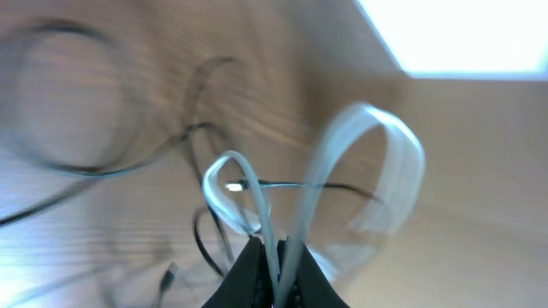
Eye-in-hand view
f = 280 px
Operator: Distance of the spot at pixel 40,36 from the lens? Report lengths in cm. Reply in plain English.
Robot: Along the camera's viewing axis, the spot at pixel 40,36 is 22.7 centimetres out.
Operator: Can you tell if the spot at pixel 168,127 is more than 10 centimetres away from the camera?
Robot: yep
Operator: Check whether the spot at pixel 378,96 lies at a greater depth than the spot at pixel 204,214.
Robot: yep
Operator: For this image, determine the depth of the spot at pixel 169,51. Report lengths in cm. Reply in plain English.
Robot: The spot at pixel 169,51 has a depth from the camera of 31.3 centimetres.
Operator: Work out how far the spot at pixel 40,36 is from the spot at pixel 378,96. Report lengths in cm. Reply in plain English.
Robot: The Euclidean distance from the spot at pixel 40,36 to the spot at pixel 378,96 measures 80.1 centimetres.
